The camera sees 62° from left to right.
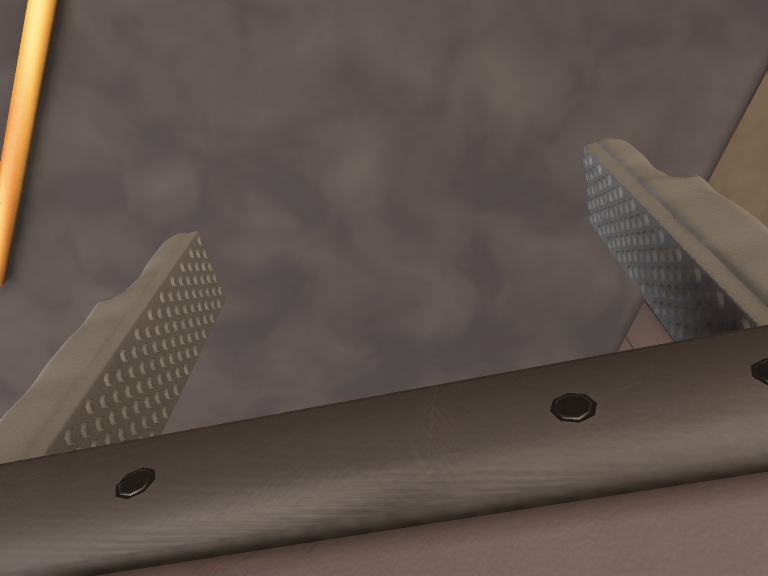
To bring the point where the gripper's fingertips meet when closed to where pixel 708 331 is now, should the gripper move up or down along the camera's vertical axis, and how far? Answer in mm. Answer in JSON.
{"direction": "down", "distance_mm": 25}

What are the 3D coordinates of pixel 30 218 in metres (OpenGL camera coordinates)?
(-0.192, 0.038, -0.346)

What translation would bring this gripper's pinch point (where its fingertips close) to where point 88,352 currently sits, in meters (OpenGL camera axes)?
(-0.063, -0.031, 0.055)

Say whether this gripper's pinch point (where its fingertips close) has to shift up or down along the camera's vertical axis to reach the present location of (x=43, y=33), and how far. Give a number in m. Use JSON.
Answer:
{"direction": "up", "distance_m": 0.099}

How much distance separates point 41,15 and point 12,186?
0.089 meters

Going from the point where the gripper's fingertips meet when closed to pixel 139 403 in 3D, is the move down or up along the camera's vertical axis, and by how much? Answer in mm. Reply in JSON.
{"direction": "down", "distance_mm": 42}

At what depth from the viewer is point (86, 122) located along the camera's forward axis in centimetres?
32.1

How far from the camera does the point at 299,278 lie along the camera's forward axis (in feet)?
1.188

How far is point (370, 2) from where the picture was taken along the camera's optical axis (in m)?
0.294

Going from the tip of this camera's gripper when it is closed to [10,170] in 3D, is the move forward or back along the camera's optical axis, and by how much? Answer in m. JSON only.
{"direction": "forward", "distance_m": 0.136}

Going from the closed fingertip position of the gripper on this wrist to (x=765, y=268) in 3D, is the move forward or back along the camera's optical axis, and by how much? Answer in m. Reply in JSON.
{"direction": "back", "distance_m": 0.085}

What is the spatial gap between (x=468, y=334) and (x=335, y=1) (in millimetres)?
196

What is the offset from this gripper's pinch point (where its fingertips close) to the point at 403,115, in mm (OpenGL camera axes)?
(7, 69, -133)

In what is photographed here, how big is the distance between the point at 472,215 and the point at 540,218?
37 millimetres

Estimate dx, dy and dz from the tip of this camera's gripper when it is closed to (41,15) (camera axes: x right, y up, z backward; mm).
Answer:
(-157, 105, -102)

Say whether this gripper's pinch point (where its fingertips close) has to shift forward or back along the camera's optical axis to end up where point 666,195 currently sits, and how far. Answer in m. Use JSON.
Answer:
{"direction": "back", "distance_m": 0.054}

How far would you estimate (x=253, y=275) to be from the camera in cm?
36.1

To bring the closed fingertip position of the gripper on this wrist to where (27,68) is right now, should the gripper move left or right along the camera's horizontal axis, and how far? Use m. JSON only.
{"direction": "left", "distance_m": 0.170}

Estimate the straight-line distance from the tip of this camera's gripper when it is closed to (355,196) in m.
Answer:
0.158

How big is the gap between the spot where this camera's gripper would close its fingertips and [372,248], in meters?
0.168
